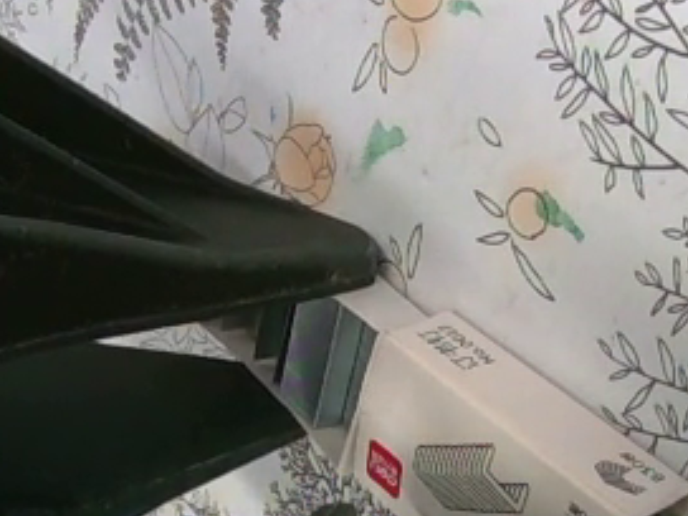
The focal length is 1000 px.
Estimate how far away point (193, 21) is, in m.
0.21
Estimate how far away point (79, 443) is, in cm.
16.2
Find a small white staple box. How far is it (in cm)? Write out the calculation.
Pixel: (446, 426)
Edges: (398, 510), (525, 366)
Apparent size = sqrt((525 - 398)**2 + (510 - 366)**2) = 192 px
True size ~ 3.2 cm
Distance from the camera = focal length * true size / apparent size = 1000 * 3.2 / 192 = 16.7 cm
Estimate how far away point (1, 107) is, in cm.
15.6
